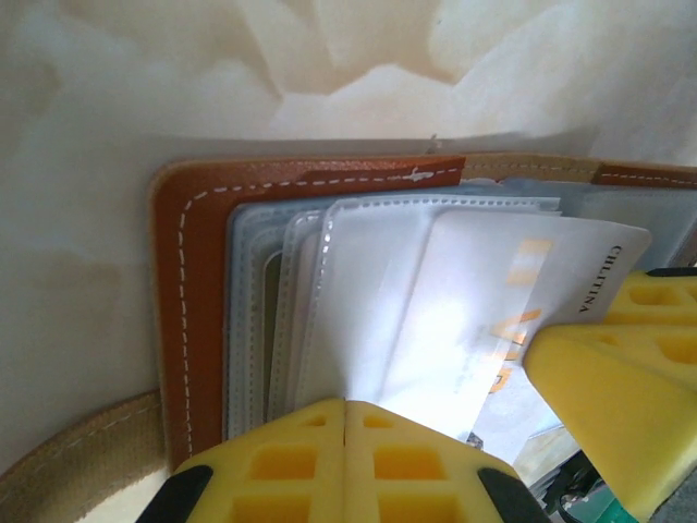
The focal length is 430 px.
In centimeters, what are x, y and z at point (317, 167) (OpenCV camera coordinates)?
(-0.4, -1.5, 6.5)

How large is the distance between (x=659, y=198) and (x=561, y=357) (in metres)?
0.052

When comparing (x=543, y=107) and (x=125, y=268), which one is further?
(x=543, y=107)

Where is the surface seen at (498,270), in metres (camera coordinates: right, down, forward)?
(0.033, 0.001, 0.090)

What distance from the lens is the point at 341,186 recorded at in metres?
0.069

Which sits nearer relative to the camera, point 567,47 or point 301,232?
point 301,232

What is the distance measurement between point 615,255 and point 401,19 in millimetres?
71

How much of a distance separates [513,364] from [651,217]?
5.5cm

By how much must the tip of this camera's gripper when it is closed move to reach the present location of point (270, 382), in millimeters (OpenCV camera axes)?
(-14, -12, -14)

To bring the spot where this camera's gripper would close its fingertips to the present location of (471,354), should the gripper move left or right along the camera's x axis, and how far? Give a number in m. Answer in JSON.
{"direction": "right", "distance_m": 0.030}

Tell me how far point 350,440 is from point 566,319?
0.212 feet

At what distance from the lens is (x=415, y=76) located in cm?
7.1

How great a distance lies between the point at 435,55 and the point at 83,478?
94 millimetres

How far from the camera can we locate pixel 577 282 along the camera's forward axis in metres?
0.098

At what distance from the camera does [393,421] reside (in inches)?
3.14

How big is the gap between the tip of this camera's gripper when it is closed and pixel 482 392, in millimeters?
41

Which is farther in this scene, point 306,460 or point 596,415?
point 596,415

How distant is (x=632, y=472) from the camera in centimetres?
8.8

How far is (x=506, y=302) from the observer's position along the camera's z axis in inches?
3.77

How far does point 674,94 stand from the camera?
12.2 cm

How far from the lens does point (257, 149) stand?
0.063 metres

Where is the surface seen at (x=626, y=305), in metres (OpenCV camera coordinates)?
(0.072, 0.010, 0.107)

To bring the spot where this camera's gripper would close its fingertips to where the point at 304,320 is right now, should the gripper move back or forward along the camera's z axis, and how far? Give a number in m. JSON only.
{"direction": "back", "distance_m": 0.020}

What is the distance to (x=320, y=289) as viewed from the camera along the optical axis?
0.236ft

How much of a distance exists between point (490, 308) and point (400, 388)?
0.027 metres
